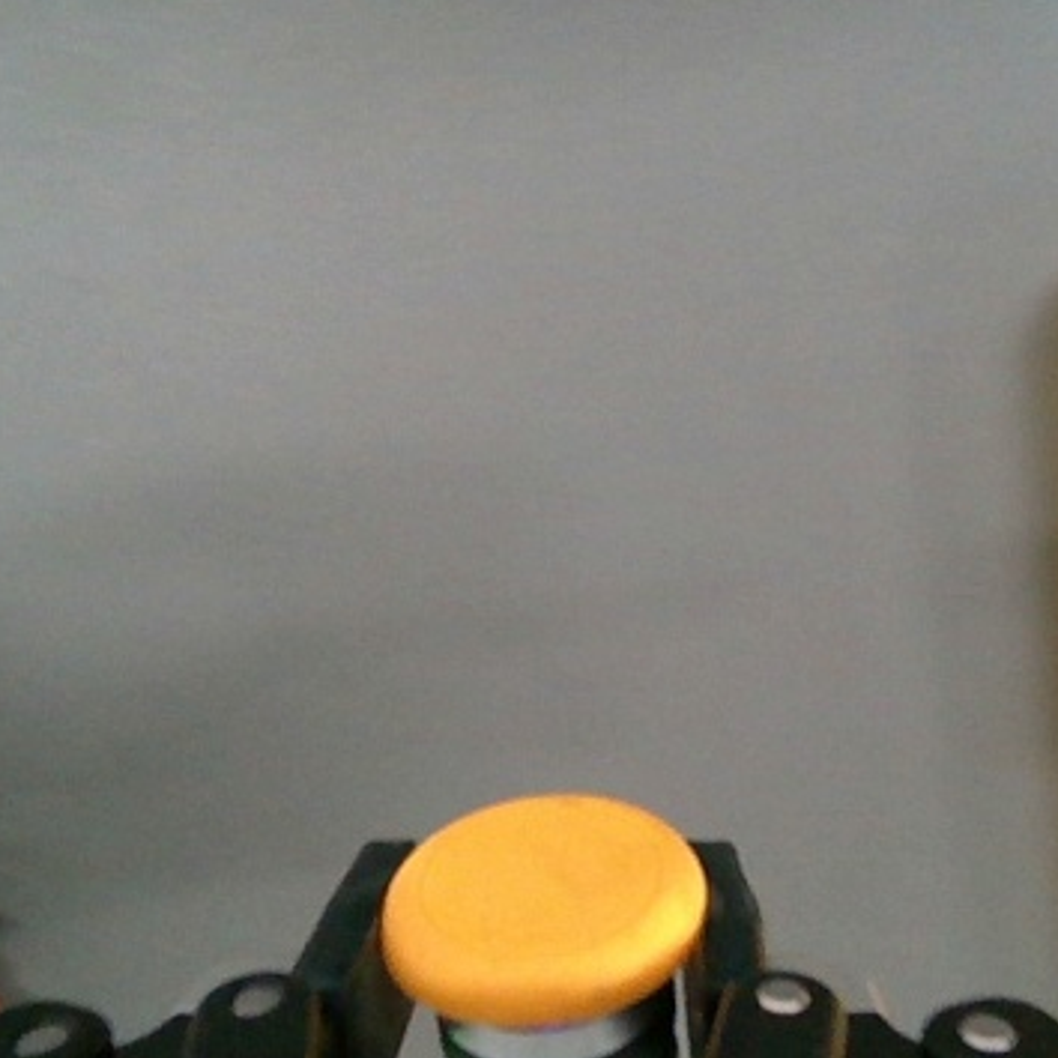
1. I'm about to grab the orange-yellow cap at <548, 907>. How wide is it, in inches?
1.4 inches
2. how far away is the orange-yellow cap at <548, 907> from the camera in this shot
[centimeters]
12.9 centimeters
